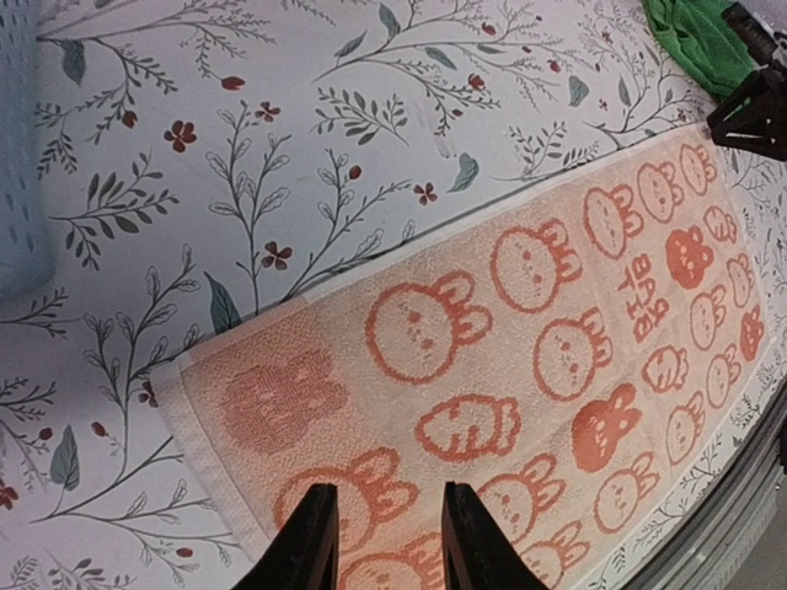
The approach-axis offset between the TCP and the blue basket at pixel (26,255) is 5.8 centimetres.
The side-to-side move that centers the gripper on the blue basket is 15.0 centimetres to the left.
The end-effector-frame vertical offset from the gripper line to the blue basket comes out to 4.5 centimetres up.
